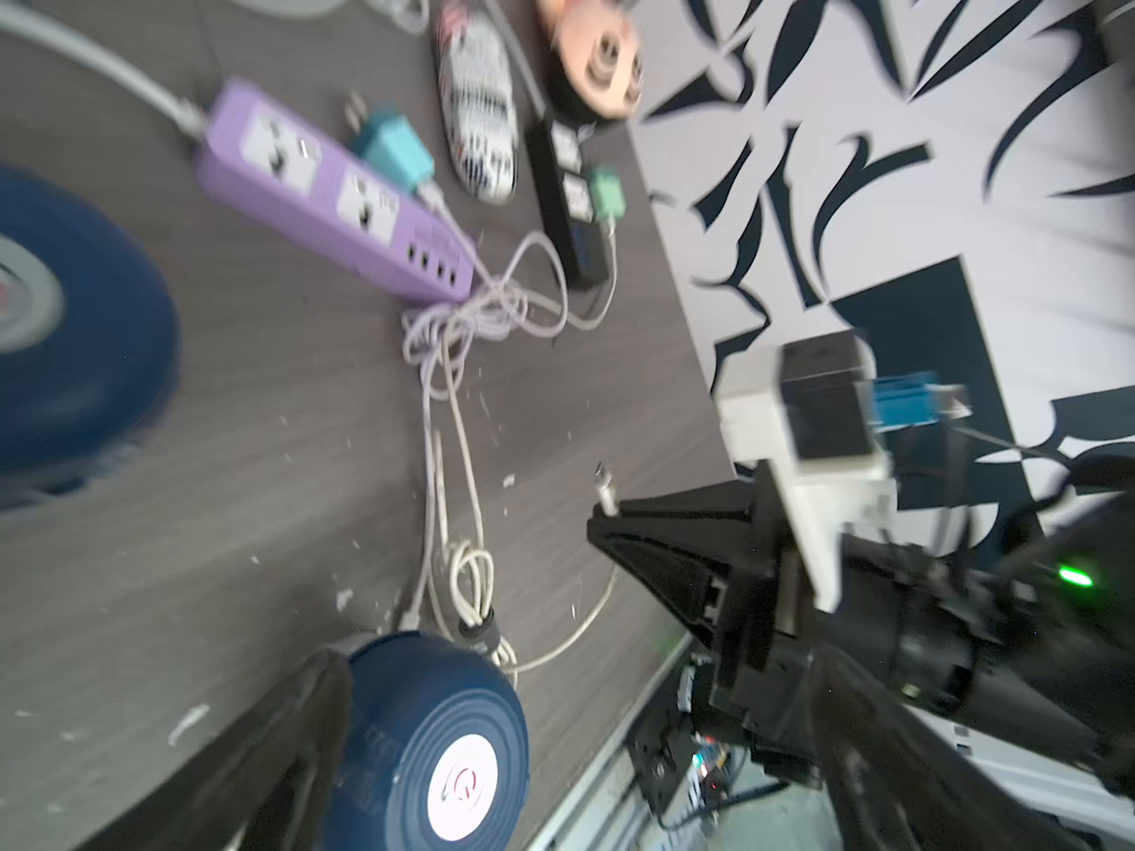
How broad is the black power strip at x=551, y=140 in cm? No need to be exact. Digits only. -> 5
